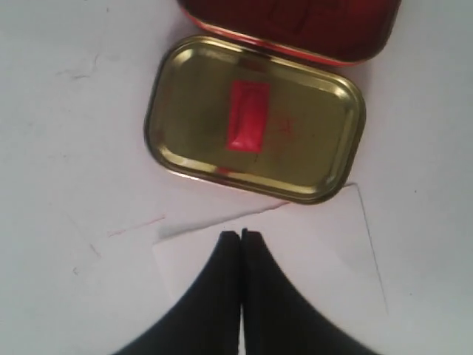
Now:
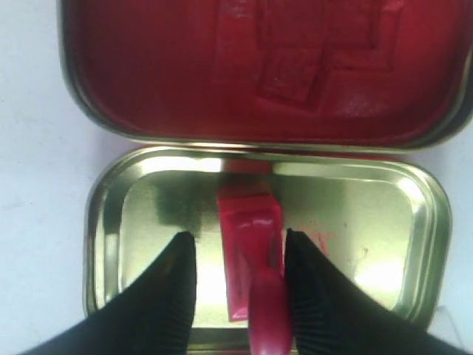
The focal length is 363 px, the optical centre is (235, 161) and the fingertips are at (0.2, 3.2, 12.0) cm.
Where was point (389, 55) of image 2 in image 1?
[344, 10]
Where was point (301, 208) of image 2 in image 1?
[281, 99]
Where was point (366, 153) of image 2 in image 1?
[323, 59]
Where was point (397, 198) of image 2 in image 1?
[337, 103]
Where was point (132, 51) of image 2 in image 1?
out of view
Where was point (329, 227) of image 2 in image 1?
[294, 115]
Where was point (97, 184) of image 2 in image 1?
[167, 54]
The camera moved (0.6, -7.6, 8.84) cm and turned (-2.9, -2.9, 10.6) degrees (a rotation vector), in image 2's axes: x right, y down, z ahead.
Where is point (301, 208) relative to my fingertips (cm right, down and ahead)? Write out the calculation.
In image 1: (281, 99)
Lens distortion: small
Without the rotation = (281, 99) rotated by (2.9, 2.9, -10.6) degrees = (286, 70)
Disparity in y = 70 - 208 = -138 px
Pixels from centre = 70 - 161 = -91 px
Depth = (focal length * move down - pixels from centre * move ahead) / disparity = (363 * (-7.6) - (-91) * 8.84) / (-138) = (-2758.8 - (-804.44)) / (-138) = -1954.36 / (-138) = 14.2 cm
Right of the camera = (x - centre x) * depth / focal length = (301 - 235) * 14.2 / 363 = 2.6 cm
Down from the camera = (y - centre y) * depth / focal length = (208 - 161) * 14.2 / 363 = 1.8 cm
From the fingertips = (right, down, depth) - fingertips = (2.6, 1.8, 14.2) - (0.2, 3.2, 12.0) = (2.4, -1.4, 2.2) cm
If I closed now, would that point be between the fingertips? no
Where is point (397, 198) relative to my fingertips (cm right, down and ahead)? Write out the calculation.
In image 1: (337, 103)
Lens distortion: small
Without the rotation = (337, 103) rotated by (2.9, 2.9, -10.6) degrees = (344, 63)
Disparity in y = 63 - 198 = -135 px
Pixels from centre = 63 - 161 = -98 px
Depth = (focal length * move down - pixels from centre * move ahead) / disparity = (363 * (-7.6) - (-98) * 8.84) / (-135) = (-2758.8 - (-866.32)) / (-135) = -1892.48 / (-135) = 14.0 cm
Right of the camera = (x - centre x) * depth / focal length = (397 - 235) * 14.0 / 363 = 6.2 cm
Down from the camera = (y - centre y) * depth / focal length = (198 - 161) * 14.0 / 363 = 1.4 cm
From the fingertips = (right, down, depth) - fingertips = (6.2, 1.4, 14.0) - (0.2, 3.2, 12.0) = (6.0, -1.8, 2.0) cm
If I closed now, would that point be between the fingertips? no
